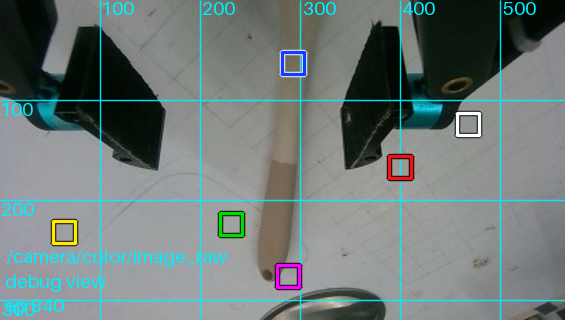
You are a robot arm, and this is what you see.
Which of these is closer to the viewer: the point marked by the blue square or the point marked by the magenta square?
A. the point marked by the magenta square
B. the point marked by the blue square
B
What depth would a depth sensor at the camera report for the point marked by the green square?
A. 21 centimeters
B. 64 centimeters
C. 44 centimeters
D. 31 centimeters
A
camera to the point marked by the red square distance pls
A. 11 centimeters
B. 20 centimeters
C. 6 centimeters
B
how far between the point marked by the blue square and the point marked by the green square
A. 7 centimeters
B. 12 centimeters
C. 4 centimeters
B
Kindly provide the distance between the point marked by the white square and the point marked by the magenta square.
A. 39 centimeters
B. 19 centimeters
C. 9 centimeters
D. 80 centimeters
B
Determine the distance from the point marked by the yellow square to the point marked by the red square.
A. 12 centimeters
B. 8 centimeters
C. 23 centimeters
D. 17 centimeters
C
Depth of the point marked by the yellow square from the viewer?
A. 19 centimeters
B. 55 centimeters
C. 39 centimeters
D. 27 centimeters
A
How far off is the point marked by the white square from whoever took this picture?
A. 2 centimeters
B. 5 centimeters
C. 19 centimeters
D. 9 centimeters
C
